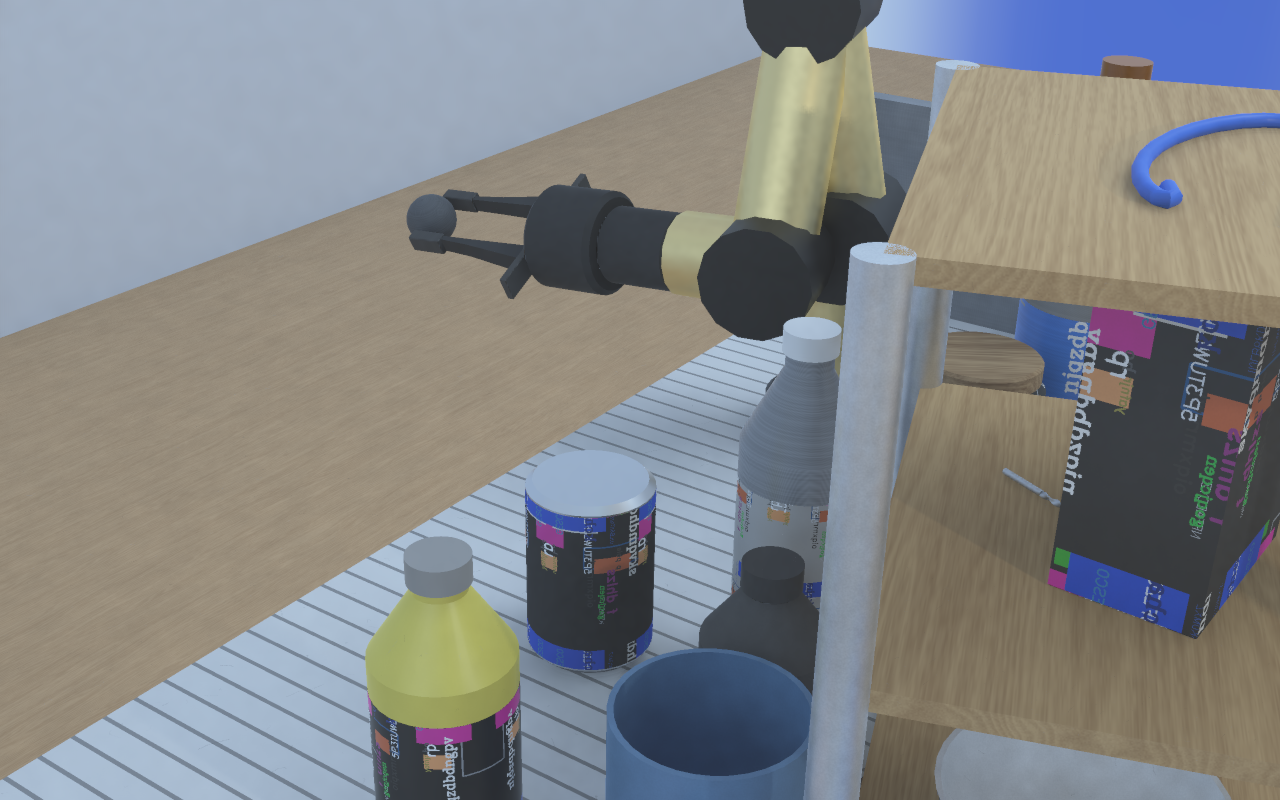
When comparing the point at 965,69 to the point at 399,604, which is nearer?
the point at 399,604

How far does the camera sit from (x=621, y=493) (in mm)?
811

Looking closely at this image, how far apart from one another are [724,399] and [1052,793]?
1.642ft

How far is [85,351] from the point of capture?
2891mm

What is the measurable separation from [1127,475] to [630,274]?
53.5cm

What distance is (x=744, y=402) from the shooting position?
1.17 m

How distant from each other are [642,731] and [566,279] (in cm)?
46.7

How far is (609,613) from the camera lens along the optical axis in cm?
82.5

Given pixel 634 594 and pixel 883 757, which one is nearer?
pixel 883 757

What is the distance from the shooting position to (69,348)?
2903 millimetres

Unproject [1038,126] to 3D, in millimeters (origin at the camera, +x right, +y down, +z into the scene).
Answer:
(166, -114, 614)

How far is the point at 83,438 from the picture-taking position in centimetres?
255.9

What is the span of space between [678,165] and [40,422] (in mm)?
2023

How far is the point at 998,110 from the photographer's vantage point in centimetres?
63.7

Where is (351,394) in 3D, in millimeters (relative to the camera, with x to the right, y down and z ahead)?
(-538, -10, 2738)

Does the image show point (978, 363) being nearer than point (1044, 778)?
No

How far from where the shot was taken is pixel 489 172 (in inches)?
158.00

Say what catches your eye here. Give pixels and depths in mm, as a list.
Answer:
- ball (432, 215): 1153 mm
- bottle (444, 686): 634 mm
